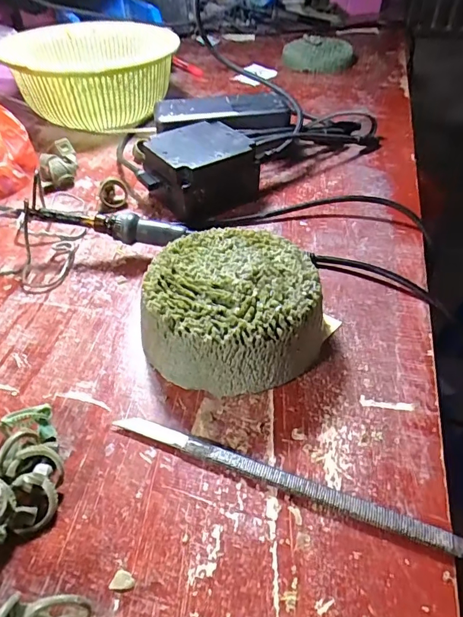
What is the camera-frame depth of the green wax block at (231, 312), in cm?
26.3
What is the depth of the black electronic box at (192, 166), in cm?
38.1
